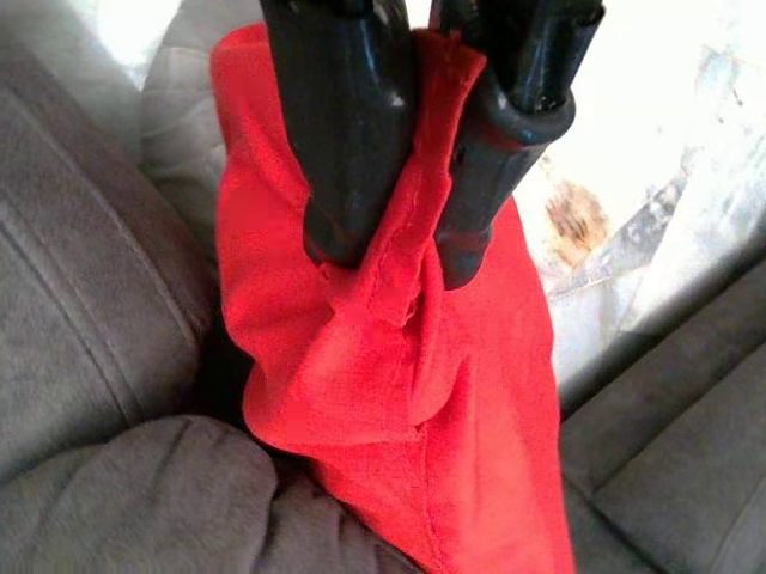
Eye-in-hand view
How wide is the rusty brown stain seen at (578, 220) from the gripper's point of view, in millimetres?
Best guess: 107 millimetres.
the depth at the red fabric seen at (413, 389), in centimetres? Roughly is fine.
Looks like 8 centimetres.
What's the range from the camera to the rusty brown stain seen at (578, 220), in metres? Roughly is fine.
Around 0.82 metres.
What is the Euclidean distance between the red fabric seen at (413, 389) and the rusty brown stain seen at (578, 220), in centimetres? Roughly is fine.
That's roughly 82 centimetres.
